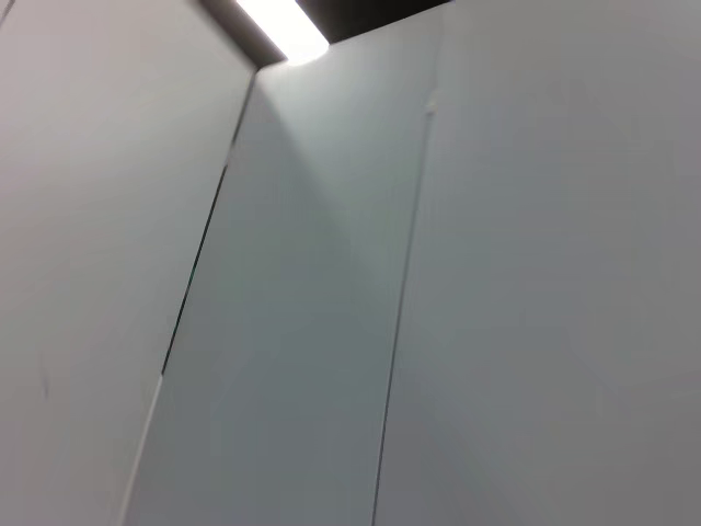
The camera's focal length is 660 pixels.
Measured from the camera, the spot at (x=675, y=454) is 56.9 cm away.
Judging by eye, the spot at (x=65, y=292) is 90.5 cm from the camera.
Along the camera's viewing axis, the spot at (x=214, y=380) is 94.1 cm out.
The camera's distance to the spot at (x=518, y=99) comes out to 83.1 cm.
From the camera's viewpoint, the closer of the spot at (x=571, y=279) and the spot at (x=123, y=130) is the spot at (x=571, y=279).
